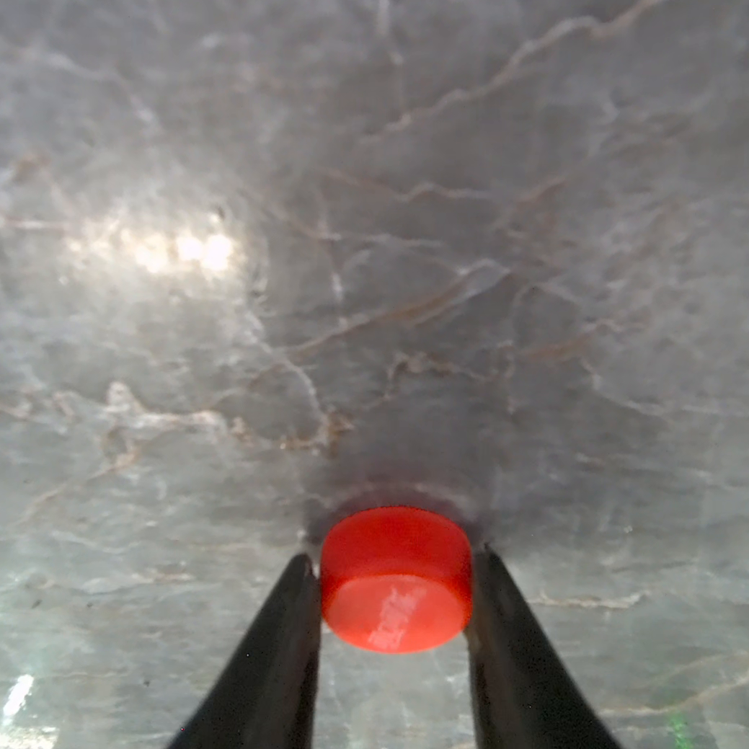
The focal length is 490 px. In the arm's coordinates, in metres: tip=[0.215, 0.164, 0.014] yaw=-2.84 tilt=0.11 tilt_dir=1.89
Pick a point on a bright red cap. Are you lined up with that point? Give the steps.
Bright red cap: at (398, 554)
Going straight down, the gripper lands at: (393, 587)
Error right in the image ≈ 0.001 m
Error up in the image ≈ 0.016 m
Image right, in the arm's axes = (cos(yaw), sin(yaw)) = (cos(-2.84), sin(-2.84)) = (-0.955, -0.297)
Image up, in the arm's axes = (-sin(yaw), cos(yaw)) = (0.297, -0.955)
Move = error right · image right + error up · image up = 0.001 · (-0.955, -0.297) + 0.016 · (0.297, -0.955) = (0.004, -0.016) m
Goal = tip + move = (0.215, 0.164) + (0.004, -0.016) = (0.219, 0.148) m
Distance to move = √(0.004² + (-0.016)²) = 0.016 m
Lined up (within 0.02 m)? 0.016 < 0.02, so yes
